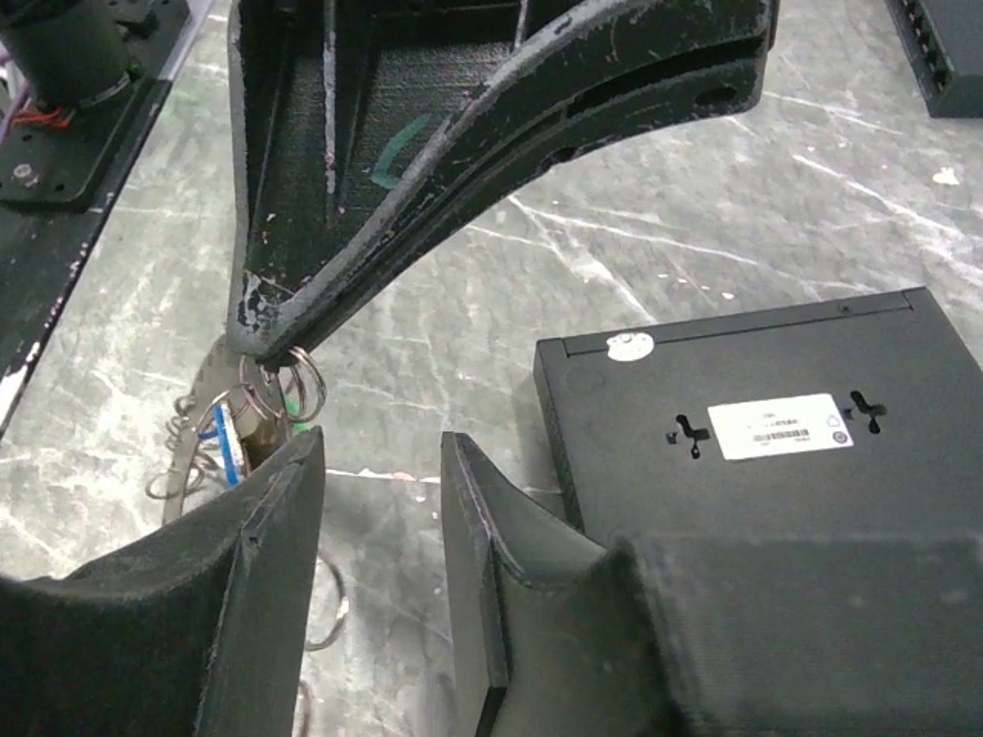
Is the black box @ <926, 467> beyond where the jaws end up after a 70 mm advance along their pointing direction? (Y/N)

N

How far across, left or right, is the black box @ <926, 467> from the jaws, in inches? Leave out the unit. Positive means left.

-7.2

